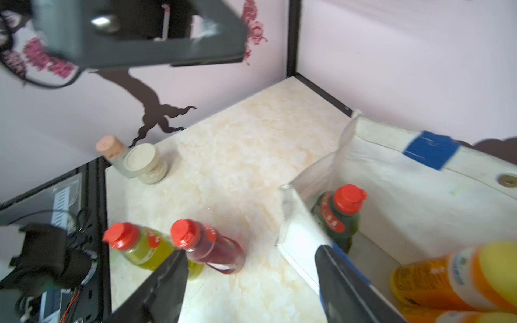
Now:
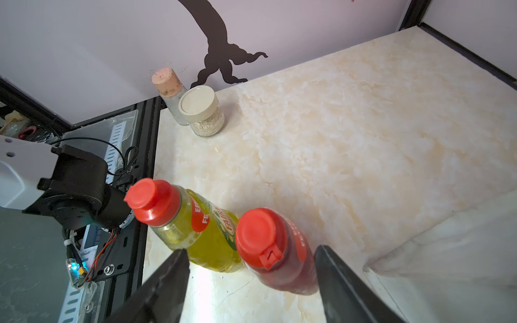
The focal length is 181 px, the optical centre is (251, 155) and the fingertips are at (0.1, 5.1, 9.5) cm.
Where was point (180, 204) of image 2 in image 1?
[140, 234]
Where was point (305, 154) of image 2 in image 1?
[232, 179]
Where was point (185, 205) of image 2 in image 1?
[143, 234]
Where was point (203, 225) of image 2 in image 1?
[157, 243]
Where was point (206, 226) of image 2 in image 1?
[159, 243]
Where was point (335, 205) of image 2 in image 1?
[255, 209]
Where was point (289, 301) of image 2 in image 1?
[232, 285]
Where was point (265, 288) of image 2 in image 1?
[215, 282]
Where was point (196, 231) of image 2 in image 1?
[152, 247]
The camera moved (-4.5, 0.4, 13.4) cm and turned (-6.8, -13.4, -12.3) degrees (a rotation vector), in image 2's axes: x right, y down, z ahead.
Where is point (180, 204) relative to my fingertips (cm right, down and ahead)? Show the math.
In image 1: (140, 234)
Lens distortion: small, but non-square pixels can throw off triangulation
Depth by eye ~ 13.7 cm
Right of the camera ~ -5.4 cm
Down from the camera ~ 3.5 cm
From the fingertips = (right, down, depth) - fingertips = (-5.4, 3.5, 13.7) - (0.1, 5.1, 9.5) = (-5.5, -1.6, 4.2) cm
If I closed now, would that point be between the fingertips? no
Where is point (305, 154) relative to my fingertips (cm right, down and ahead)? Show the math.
In image 1: (232, 179)
Lens distortion: small
Without the rotation = (232, 179) rotated by (6.8, 13.4, 12.3) degrees = (272, 157)
Disparity in x = 272 - 305 = -33 px
Pixels from centre = 272 - 251 = 21 px
Depth = (focal length * move right - pixels from centre * move ahead) / disparity = (181 * (-4.5) - 21 * 13.4) / (-33) = (-814.5 - 281.4) / (-33) = -1095.9 / (-33) = 33.2 cm
Right of the camera = (x - centre x) * depth / focal length = (305 - 251) * 33.2 / 181 = 9.9 cm
Down from the camera = (y - centre y) * depth / focal length = (154 - 155) * 33.2 / 181 = -0.2 cm
From the fingertips = (right, down, depth) - fingertips = (9.9, -0.2, 33.2) - (0.1, 5.1, 9.5) = (9.8, -5.3, 23.7) cm
If I closed now, would that point be between the fingertips? no
